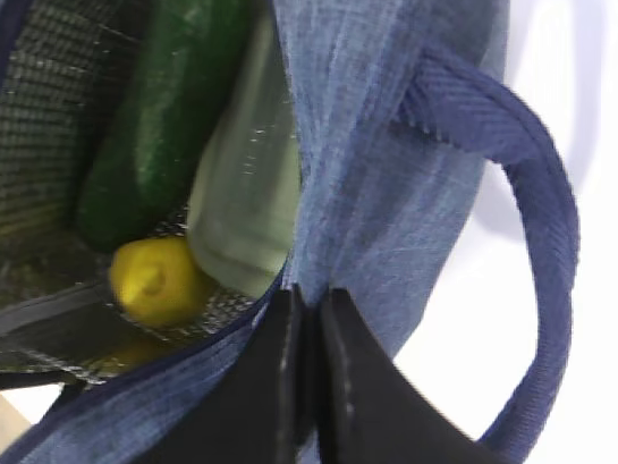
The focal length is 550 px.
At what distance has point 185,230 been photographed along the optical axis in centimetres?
22.4

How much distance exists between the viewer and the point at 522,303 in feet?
0.849

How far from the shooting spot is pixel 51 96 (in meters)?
0.204

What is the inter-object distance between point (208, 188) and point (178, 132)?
26 mm

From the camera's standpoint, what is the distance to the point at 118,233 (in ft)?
0.724

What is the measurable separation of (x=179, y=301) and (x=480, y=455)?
171 mm

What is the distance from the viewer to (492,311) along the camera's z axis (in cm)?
26.3

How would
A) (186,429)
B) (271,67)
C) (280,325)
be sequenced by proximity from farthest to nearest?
(271,67) → (280,325) → (186,429)

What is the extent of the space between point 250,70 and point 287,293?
0.114 meters

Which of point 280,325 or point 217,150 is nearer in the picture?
point 280,325

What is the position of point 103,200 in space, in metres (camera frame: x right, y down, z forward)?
(-0.078, -0.012, 0.214)

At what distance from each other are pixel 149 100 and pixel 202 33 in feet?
0.102

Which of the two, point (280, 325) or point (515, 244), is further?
point (515, 244)

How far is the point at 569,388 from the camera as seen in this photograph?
0.265 meters

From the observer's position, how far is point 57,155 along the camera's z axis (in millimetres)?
215

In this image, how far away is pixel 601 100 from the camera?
257 mm

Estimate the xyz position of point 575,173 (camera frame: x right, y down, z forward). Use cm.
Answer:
(12.5, -2.8, 26.0)
